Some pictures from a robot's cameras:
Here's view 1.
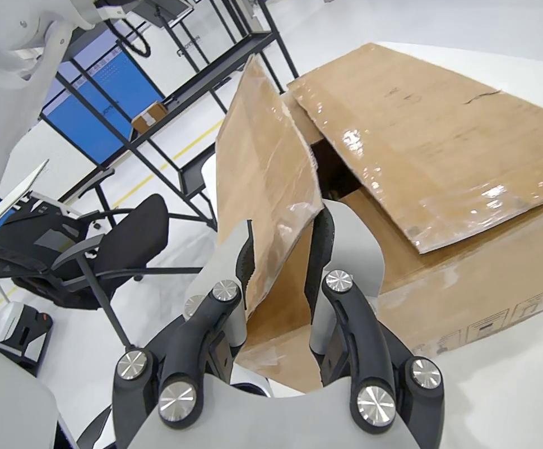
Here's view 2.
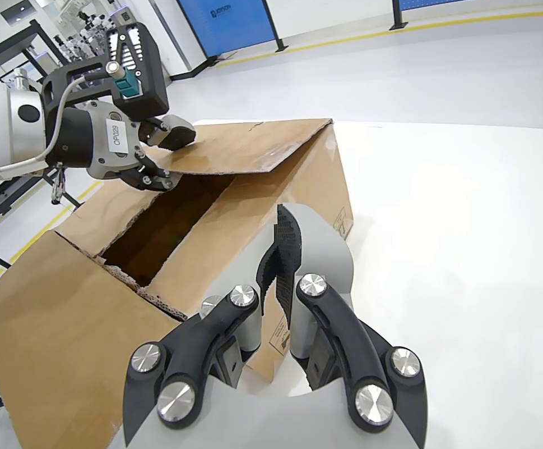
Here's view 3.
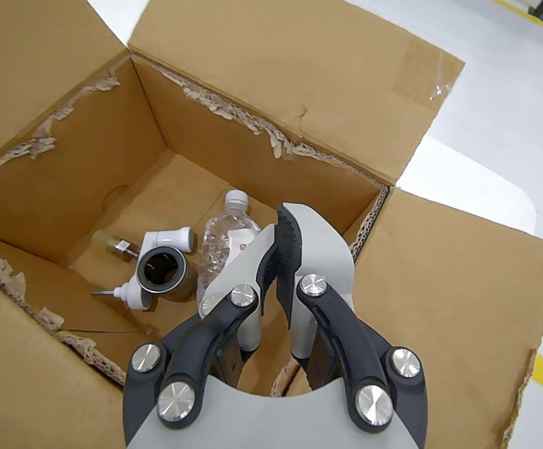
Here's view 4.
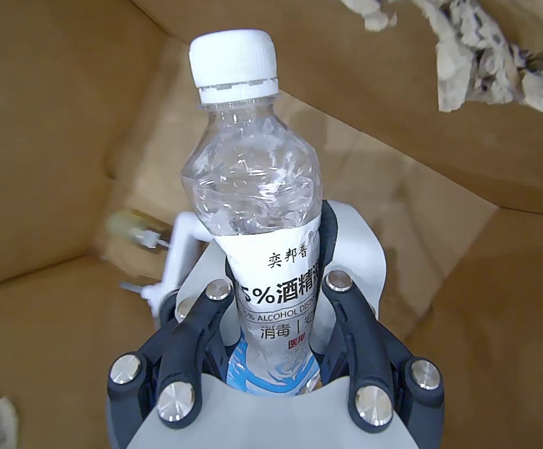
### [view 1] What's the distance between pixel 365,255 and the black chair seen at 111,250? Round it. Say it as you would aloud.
one hundred thirty-three centimetres

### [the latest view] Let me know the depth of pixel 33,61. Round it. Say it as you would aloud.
fourteen centimetres

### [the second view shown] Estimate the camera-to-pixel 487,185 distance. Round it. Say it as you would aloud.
thirty-three centimetres

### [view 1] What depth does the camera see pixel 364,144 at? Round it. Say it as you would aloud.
twenty centimetres

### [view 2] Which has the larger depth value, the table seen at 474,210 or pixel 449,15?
pixel 449,15

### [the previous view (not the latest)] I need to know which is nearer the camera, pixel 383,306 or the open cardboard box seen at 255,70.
pixel 383,306

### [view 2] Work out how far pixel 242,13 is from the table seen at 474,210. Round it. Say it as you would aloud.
three hundred seventy-seven centimetres

